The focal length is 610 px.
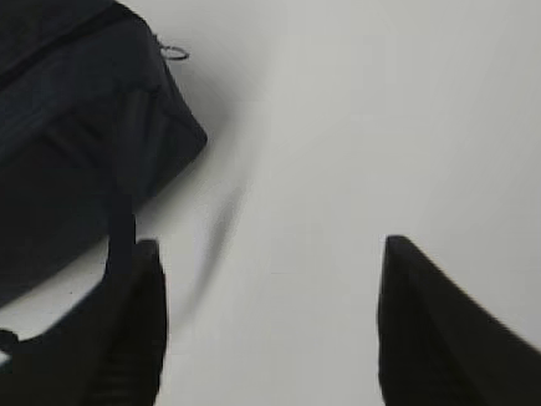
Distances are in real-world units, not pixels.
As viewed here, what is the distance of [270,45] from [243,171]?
4.36 inches

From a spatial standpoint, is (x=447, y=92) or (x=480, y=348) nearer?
(x=480, y=348)

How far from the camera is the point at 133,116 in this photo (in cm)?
36.0

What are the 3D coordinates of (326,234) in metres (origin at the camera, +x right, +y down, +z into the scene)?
(0.044, 0.024, 0.478)

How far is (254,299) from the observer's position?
475mm

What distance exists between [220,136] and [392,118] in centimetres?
14.0

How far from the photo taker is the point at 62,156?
1.130 ft

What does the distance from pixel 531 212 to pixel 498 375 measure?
1.405 ft

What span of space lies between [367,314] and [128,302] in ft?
1.271

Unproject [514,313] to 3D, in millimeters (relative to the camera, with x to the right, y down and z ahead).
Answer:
(179, 80, 458)

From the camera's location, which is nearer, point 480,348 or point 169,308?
point 480,348

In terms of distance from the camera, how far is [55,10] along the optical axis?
34.3cm

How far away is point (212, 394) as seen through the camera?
466 mm

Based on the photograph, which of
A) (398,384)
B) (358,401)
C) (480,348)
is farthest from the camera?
(358,401)

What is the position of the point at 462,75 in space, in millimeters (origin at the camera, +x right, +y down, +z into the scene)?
(156, -104, 490)

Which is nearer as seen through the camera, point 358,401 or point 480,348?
point 480,348

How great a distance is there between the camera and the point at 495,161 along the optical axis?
47.6cm

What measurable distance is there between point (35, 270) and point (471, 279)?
0.313 meters

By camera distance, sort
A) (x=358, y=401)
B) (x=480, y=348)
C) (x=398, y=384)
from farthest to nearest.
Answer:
(x=358, y=401), (x=398, y=384), (x=480, y=348)

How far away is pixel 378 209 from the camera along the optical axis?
0.477m

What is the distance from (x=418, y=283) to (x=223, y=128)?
1.346 ft

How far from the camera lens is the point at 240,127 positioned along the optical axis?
497mm

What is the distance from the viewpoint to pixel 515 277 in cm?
46.2
